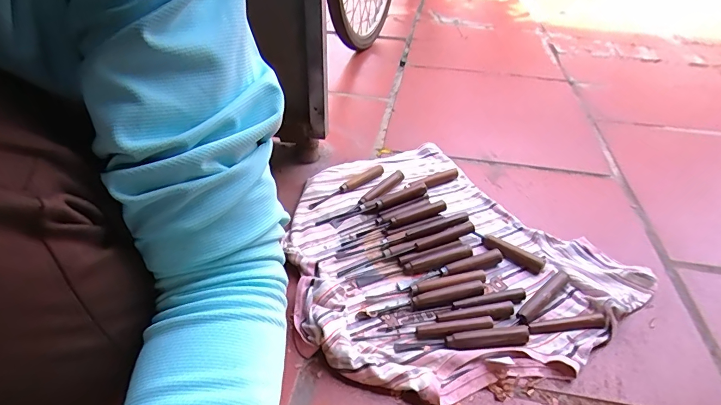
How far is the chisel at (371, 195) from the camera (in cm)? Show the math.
Edges: (317, 225), (401, 171)
True size ≈ 18.5 cm
Size in the image = sqrt((401 - 317)^2 + (225 - 171)^2) = 100 px
Focal length ≈ 410 px
Depth = focal length * true size / size in the image = 410 * 18.5 / 100 = 75.8 cm
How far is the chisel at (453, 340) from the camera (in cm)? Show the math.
Edges: (393, 347), (529, 335)
True size ≈ 17.4 cm
Size in the image = sqrt((529 - 393)^2 + (347 - 335)^2) = 137 px
Depth = focal length * true size / size in the image = 410 * 17.4 / 137 = 52.1 cm
